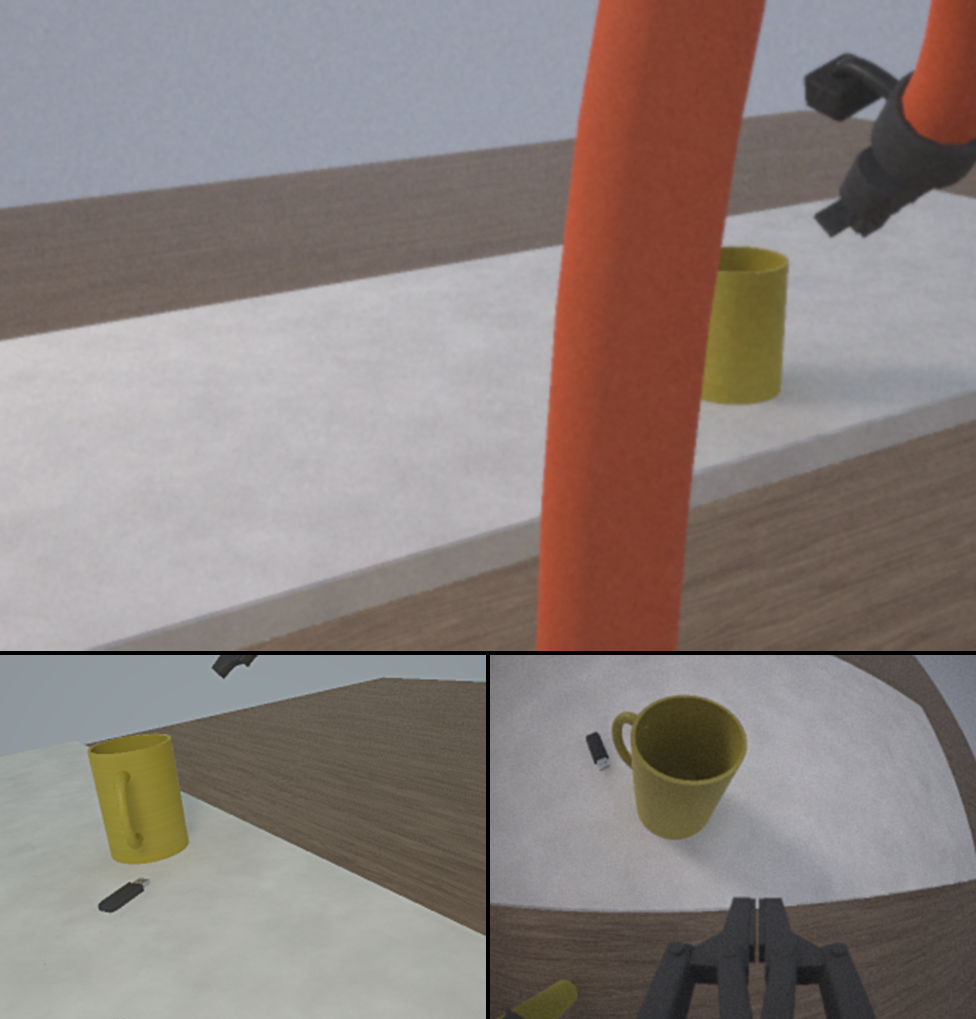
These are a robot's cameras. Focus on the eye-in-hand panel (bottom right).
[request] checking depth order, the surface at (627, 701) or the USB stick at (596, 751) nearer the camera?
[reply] The USB stick at (596, 751).
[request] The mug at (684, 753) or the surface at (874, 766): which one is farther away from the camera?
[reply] The surface at (874, 766).
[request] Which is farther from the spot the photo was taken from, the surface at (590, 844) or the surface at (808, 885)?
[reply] The surface at (808, 885).
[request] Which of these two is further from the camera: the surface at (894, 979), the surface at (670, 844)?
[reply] The surface at (894, 979).
